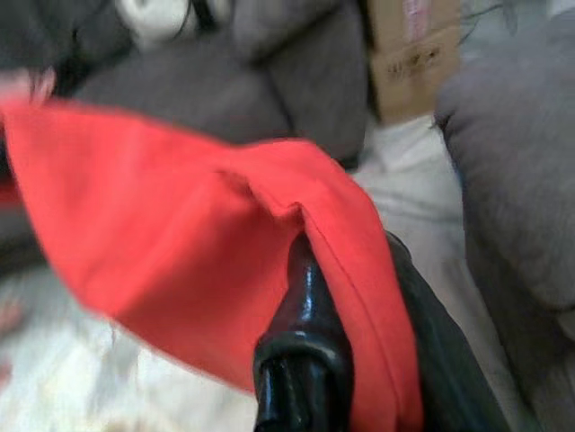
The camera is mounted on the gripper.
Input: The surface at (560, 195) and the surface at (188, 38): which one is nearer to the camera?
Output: the surface at (560, 195)
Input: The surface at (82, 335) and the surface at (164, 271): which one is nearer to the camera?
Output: the surface at (164, 271)
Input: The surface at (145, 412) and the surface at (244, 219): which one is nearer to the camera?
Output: the surface at (244, 219)
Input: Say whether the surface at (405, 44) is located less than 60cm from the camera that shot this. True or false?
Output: false
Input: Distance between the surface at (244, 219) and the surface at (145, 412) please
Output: 90.7cm
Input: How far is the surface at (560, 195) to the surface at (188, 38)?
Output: 97.7cm
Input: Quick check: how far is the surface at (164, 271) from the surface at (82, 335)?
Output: 112.2cm
